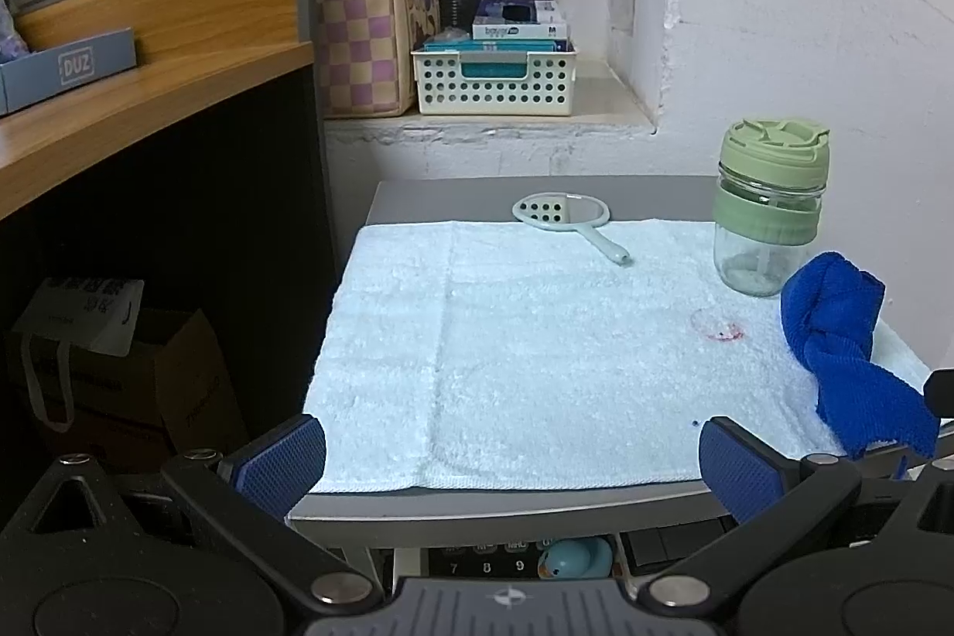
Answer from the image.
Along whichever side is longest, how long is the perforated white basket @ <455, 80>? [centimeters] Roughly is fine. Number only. 20
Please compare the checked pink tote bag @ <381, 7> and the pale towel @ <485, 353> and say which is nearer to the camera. pale towel
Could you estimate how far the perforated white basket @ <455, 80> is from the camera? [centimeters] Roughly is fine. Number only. 69
